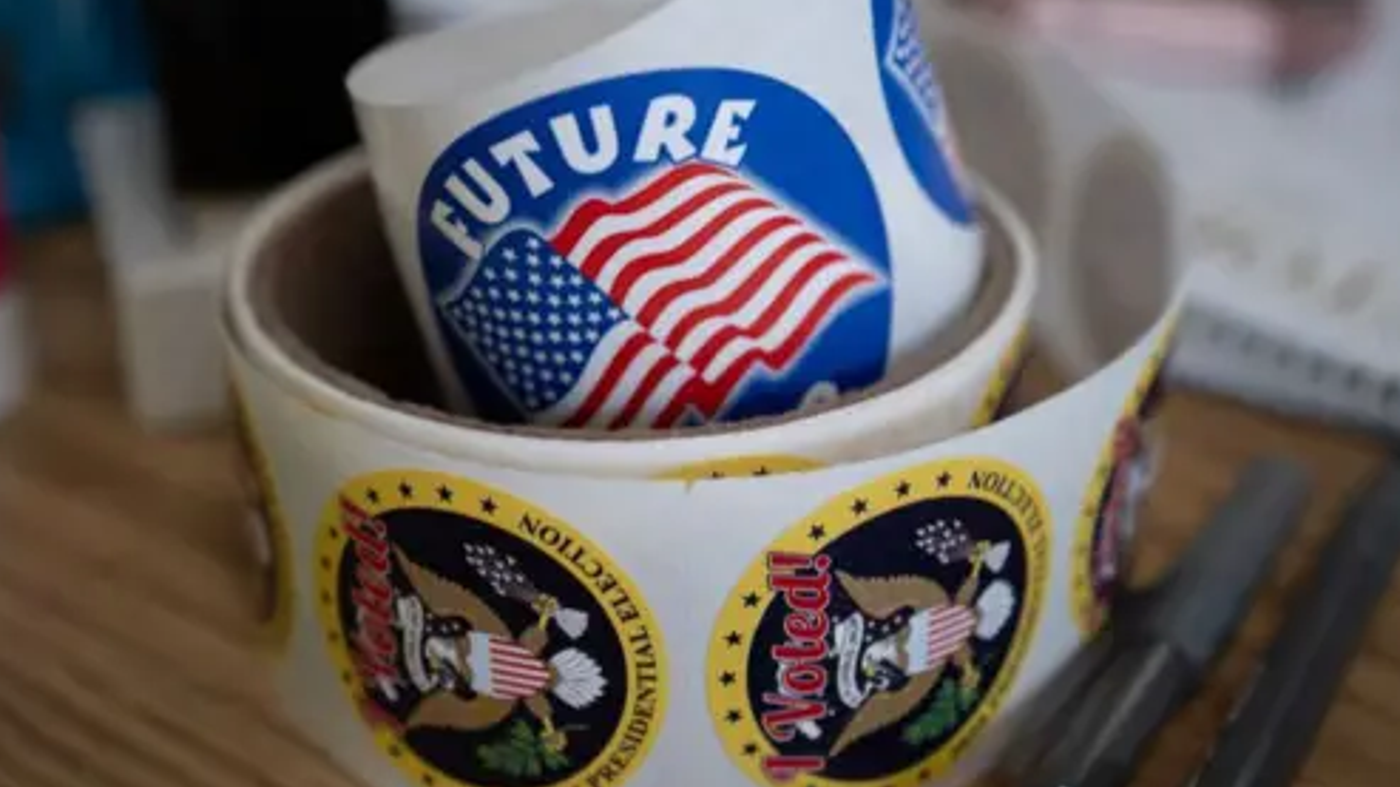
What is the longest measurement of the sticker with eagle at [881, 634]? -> 40 mm
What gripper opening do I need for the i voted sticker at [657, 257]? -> 45 mm
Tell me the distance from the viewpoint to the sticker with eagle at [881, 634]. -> 269 mm
